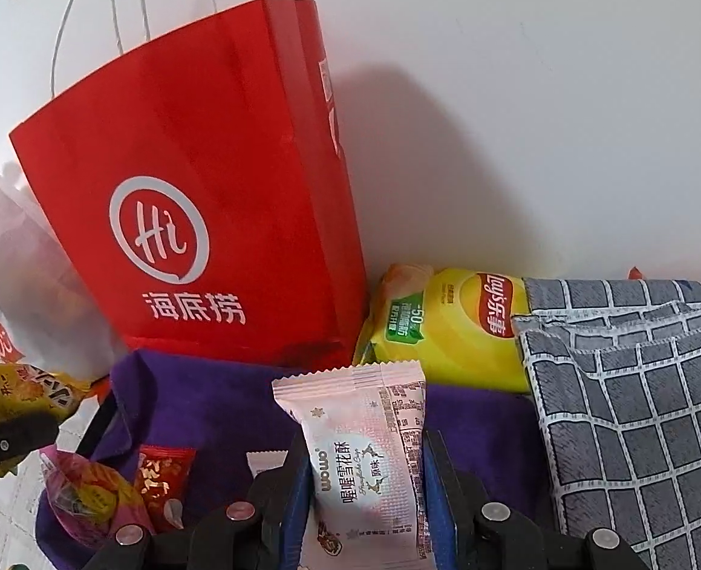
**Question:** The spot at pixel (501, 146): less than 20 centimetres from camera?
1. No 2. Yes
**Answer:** 1

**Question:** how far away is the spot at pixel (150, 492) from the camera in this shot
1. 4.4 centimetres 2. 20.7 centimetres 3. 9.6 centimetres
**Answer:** 2

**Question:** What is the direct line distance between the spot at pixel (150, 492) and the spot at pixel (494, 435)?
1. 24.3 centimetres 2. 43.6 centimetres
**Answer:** 1

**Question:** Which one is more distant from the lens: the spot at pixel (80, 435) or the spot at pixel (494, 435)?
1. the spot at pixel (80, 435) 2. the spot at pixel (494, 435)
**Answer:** 1

